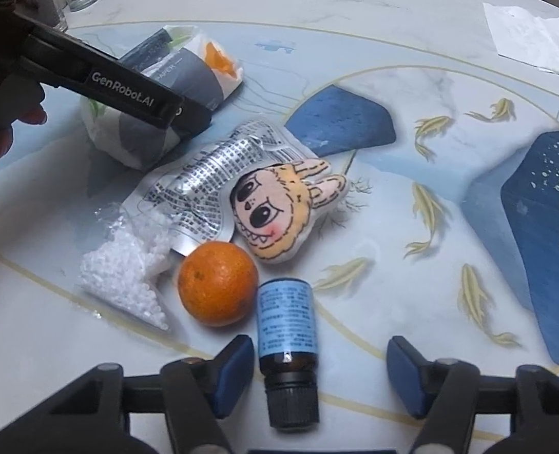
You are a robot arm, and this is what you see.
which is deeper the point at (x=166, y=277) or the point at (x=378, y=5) point at (x=378, y=5)
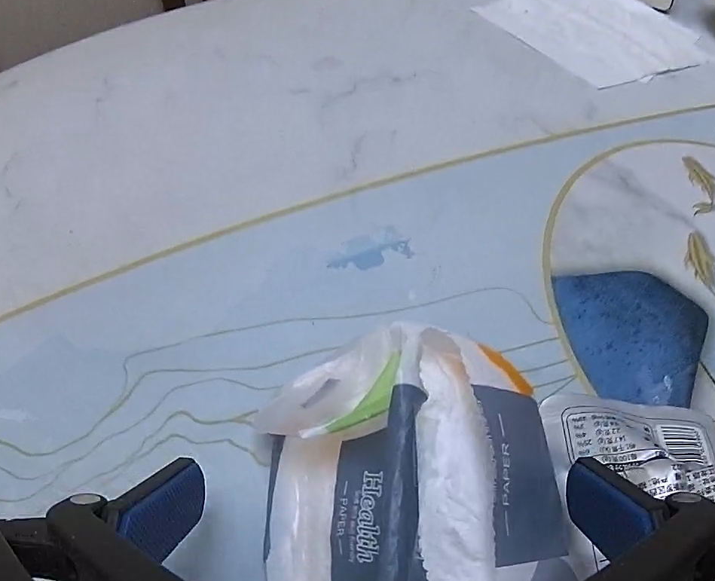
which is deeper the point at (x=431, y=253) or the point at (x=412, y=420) point at (x=431, y=253)
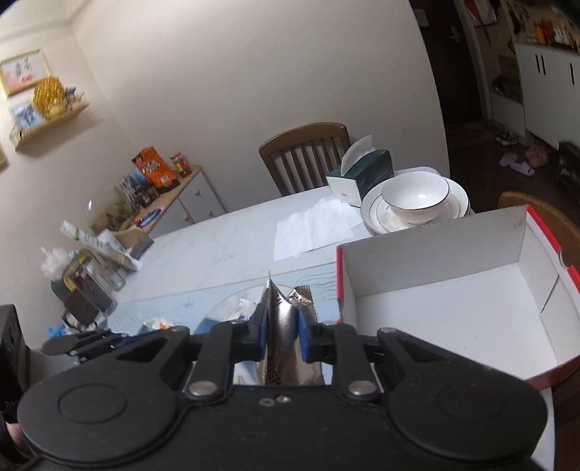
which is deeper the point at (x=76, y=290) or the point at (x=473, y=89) point at (x=473, y=89)
